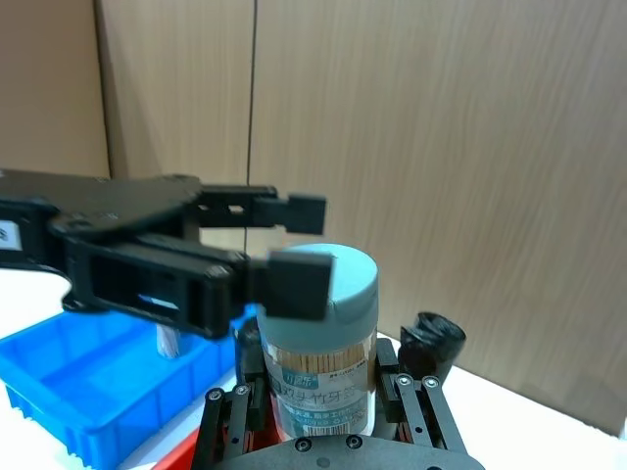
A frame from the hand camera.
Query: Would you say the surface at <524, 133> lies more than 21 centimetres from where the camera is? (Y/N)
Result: Y.
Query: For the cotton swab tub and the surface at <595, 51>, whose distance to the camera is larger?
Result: The surface at <595, 51>.
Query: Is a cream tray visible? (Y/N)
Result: N.
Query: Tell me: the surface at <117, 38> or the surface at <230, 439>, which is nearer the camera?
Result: The surface at <230, 439>.
